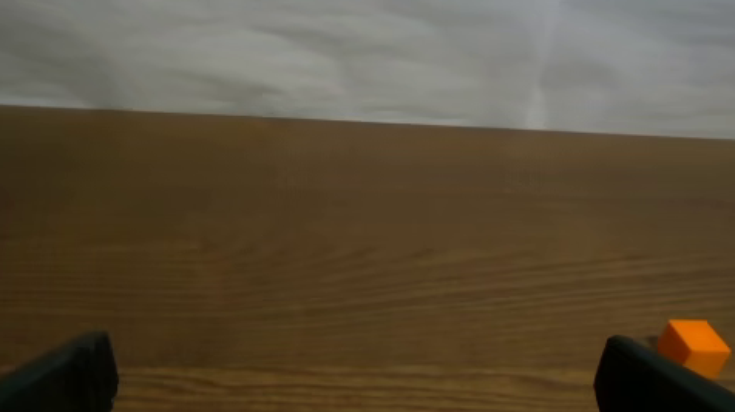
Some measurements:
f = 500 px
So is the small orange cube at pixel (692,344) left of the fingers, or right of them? That's right.
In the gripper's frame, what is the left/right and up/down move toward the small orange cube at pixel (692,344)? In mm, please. The gripper should go 202 mm right and 155 mm down.
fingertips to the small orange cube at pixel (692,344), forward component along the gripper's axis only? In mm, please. 174 mm forward.
